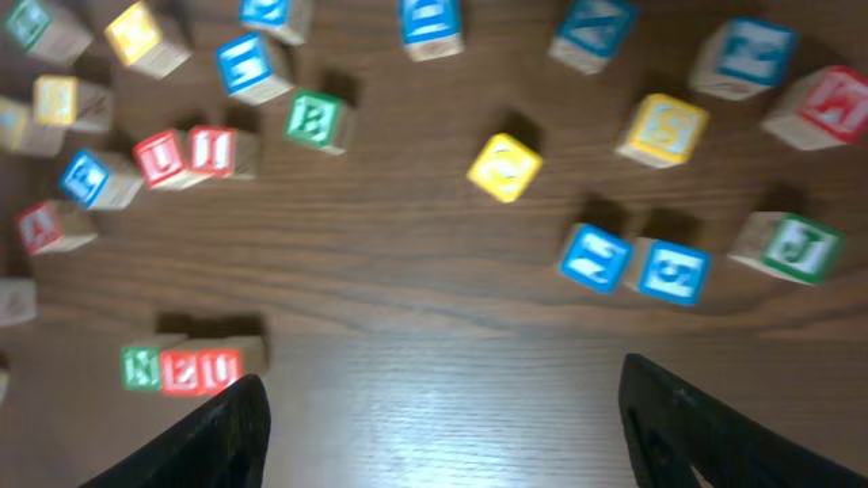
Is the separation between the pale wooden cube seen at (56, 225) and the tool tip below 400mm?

Yes.

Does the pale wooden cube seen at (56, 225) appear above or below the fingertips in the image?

Above.

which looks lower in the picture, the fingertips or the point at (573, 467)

The point at (573, 467).

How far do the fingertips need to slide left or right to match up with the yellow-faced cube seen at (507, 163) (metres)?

0.043 right

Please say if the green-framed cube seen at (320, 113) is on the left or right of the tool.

left

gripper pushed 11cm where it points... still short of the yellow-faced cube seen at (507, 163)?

Yes.

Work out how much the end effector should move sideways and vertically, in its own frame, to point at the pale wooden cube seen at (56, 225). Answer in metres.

0.262 left, 0.045 down

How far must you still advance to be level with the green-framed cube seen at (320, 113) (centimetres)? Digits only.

20.1

